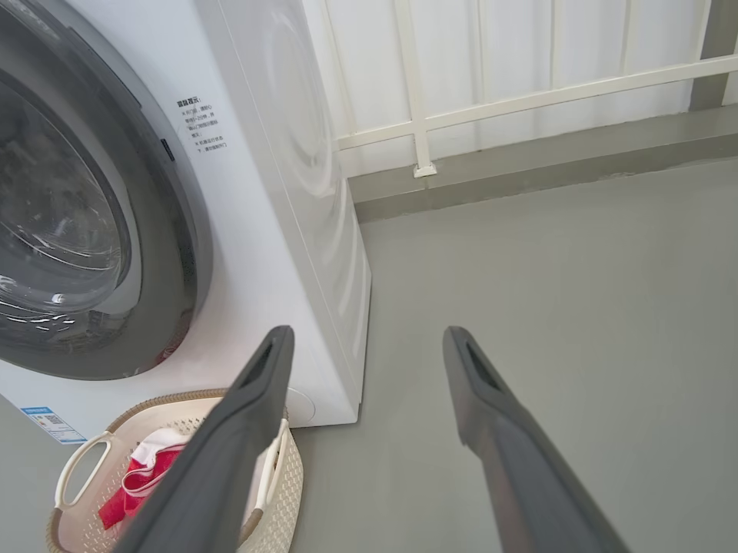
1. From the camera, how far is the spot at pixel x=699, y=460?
The range from the camera to the spot at pixel x=699, y=460 is 45.5cm.
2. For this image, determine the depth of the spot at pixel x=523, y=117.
The estimated depth of the spot at pixel x=523, y=117 from the camera is 134.6cm.
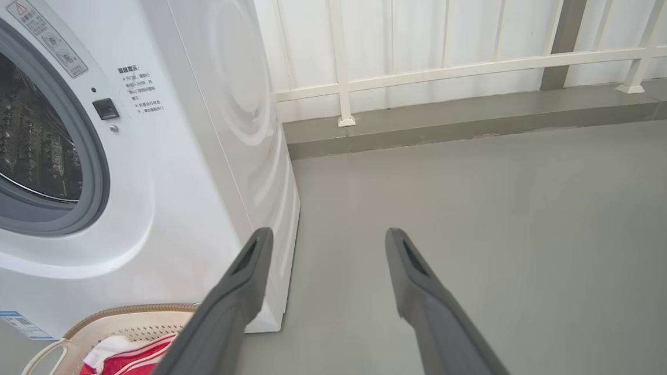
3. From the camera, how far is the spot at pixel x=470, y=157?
The range from the camera to the spot at pixel x=470, y=157 is 108.0cm.
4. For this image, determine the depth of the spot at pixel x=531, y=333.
The estimated depth of the spot at pixel x=531, y=333 from the camera is 49.8cm.
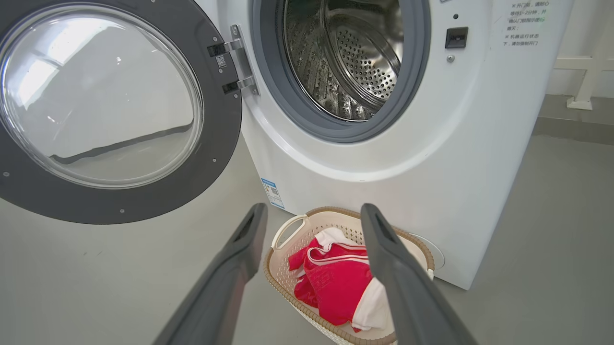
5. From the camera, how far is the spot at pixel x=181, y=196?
The range from the camera to the spot at pixel x=181, y=196 is 52.5cm.
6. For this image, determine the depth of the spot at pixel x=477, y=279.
The estimated depth of the spot at pixel x=477, y=279 from the camera is 51.2cm.
